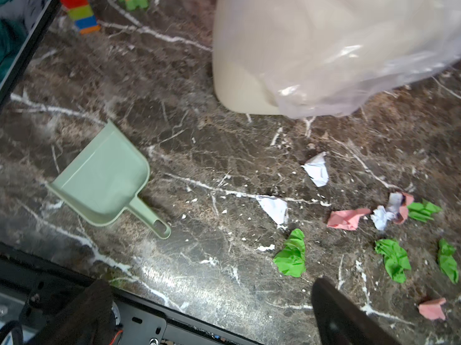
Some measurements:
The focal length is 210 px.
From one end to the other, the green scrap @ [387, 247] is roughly 3.0 inches.
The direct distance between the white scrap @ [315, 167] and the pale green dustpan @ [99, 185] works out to 14.5 inches.
